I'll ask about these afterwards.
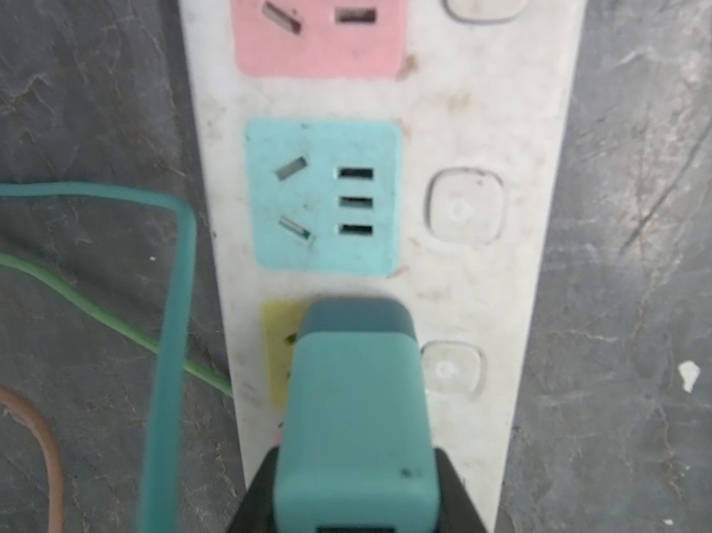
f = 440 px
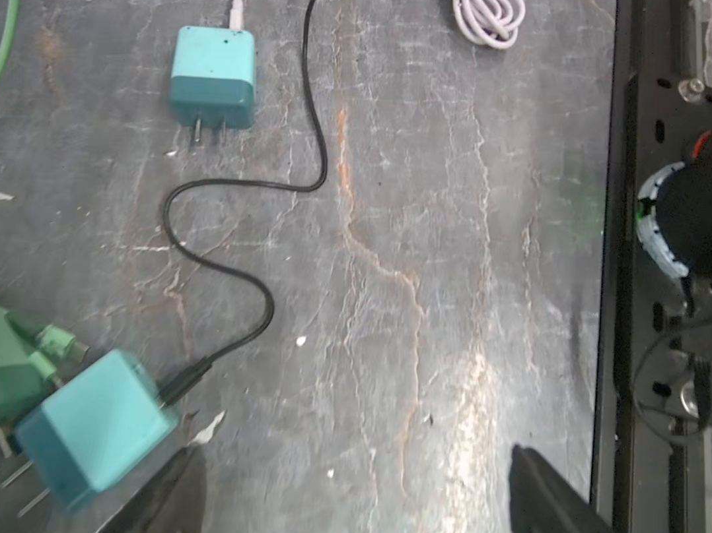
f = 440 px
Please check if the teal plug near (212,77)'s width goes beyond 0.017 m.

yes

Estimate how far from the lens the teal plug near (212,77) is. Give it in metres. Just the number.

0.227

